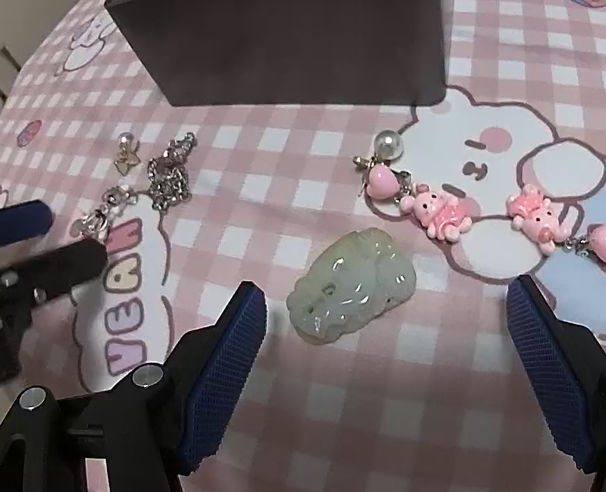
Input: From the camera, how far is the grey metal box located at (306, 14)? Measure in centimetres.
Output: Roughly 13.6 centimetres.
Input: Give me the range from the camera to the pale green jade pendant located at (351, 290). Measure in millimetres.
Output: Estimated at 143 millimetres.
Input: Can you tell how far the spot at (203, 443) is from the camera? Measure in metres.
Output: 0.080 metres from the camera.
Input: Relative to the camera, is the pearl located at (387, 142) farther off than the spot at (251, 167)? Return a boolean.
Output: False
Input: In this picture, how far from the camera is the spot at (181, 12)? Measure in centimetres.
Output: Estimated at 14.9 centimetres.
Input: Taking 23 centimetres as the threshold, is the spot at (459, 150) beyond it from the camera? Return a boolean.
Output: False
